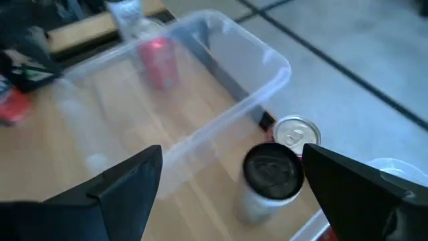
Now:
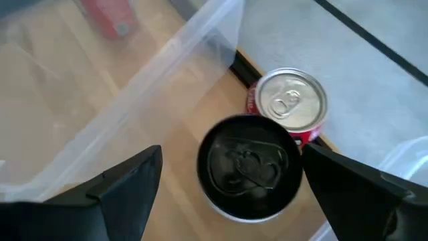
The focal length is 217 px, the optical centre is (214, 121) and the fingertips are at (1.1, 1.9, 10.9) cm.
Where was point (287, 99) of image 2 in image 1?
[295, 135]
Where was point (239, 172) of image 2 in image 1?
[264, 177]
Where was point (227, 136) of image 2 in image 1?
[258, 156]
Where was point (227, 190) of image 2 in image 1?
[257, 186]
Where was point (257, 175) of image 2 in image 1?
[275, 178]
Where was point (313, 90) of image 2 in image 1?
[312, 130]
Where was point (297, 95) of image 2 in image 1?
[301, 133]
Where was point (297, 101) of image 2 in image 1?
[301, 137]
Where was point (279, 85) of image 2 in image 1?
[289, 126]
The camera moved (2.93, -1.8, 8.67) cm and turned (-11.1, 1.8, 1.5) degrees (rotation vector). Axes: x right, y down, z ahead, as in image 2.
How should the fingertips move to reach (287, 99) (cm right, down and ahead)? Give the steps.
Same point in image 1: (295, 135)
Lens distortion: small
With the camera's turn undone = (295, 135) rotated by (11.1, -1.8, -1.5) degrees = (288, 91)
Parallax in y = 91 − 99 = -8 px, too small to triangulate
Estimated depth ≈ 16.8 cm
Right of the camera = (x − centre x) × depth / focal length = (287 − 214) × 16.8 / 217 = 5.7 cm
Down from the camera = (y − centre y) × depth / focal length = (99 − 121) × 16.8 / 217 = -1.7 cm
From the fingertips = (right, down, depth) − fingertips = (5.7, -1.7, 16.8) − (1.1, 1.9, 10.9) = (4.6, -3.6, 5.9) cm
Is that point where the fingertips would close? no
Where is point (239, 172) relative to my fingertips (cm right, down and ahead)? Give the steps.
Same point in image 1: (264, 177)
Lens distortion: small
With the camera's turn undone = (264, 177) rotated by (11.1, -1.8, -1.5) degrees = (256, 132)
Parallax in y = 132 − 172 = -40 px
Pixels from centre = 132 − 121 = 11 px
Depth = (focal length × move down − pixels from centre × move ahead) / parallax = (217 × (-1.8) − 11 × 8.67) / (-40) = (-390.6 − 95.37) / (-40) = -485.97 / (-40) = 12.1 cm
Right of the camera = (x − centre x) × depth / focal length = (239 − 214) × 12.1 / 217 = 1.4 cm
Down from the camera = (y − centre y) × depth / focal length = (172 − 121) × 12.1 / 217 = 2.8 cm
From the fingertips = (right, down, depth) − fingertips = (1.4, 2.8, 12.1) − (1.1, 1.9, 10.9) = (0.3, 0.9, 1.2) cm
Is that point where the fingertips would close? maybe
